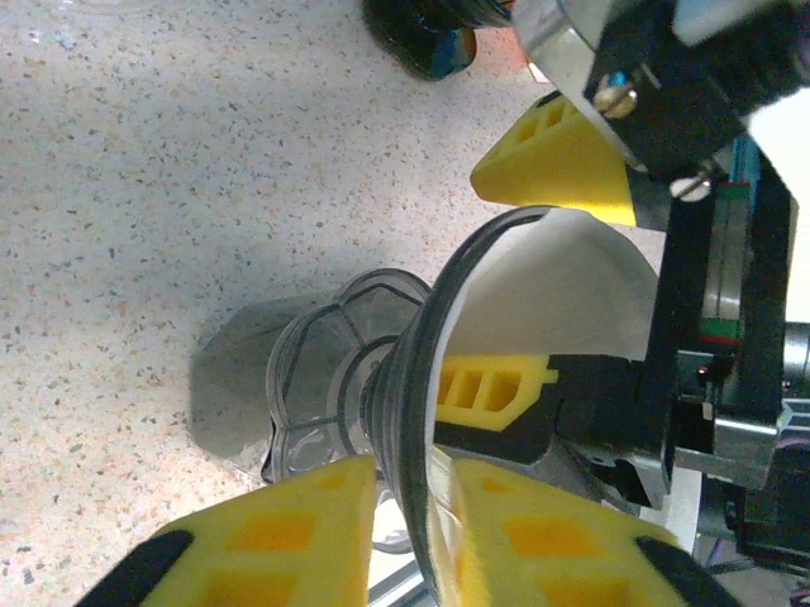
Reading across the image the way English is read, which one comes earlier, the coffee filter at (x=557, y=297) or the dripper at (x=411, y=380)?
the dripper
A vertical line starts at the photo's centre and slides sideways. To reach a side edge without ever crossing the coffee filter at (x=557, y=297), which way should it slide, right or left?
left
